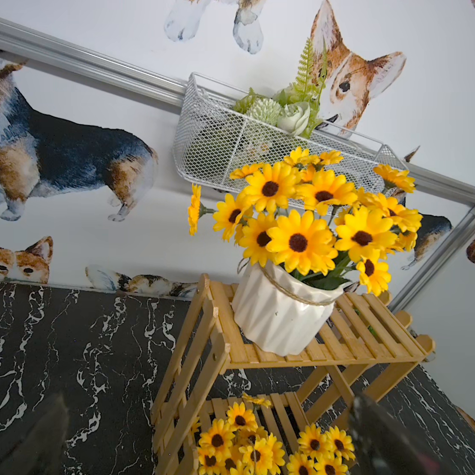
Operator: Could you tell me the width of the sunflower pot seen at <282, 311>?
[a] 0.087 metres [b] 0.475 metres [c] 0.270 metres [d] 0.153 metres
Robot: a
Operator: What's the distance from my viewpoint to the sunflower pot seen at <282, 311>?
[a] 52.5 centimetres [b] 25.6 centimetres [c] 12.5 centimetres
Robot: b
